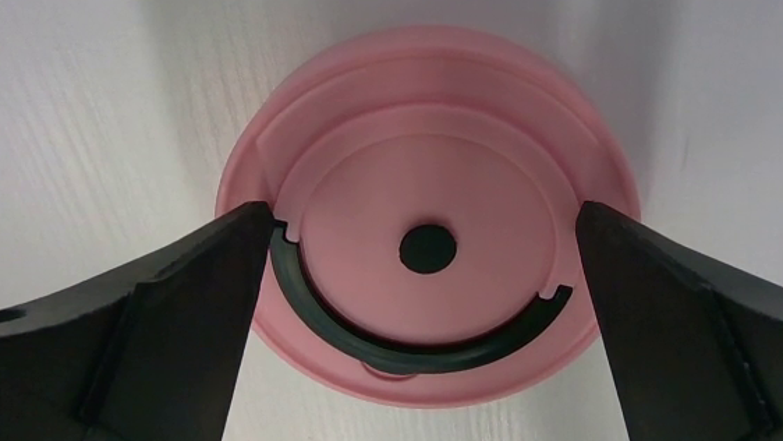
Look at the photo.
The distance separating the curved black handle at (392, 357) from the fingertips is five centimetres.
